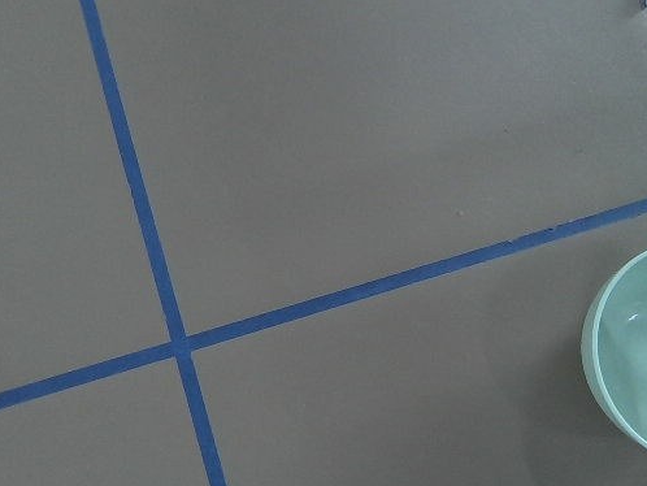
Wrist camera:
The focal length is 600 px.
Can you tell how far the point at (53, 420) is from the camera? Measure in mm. 380 mm
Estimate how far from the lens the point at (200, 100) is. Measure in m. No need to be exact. 0.43 m
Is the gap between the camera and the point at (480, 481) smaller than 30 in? Yes
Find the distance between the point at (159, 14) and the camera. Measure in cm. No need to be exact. 44 cm
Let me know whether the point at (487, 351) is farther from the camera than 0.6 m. No
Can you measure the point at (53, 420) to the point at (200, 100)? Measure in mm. 231 mm
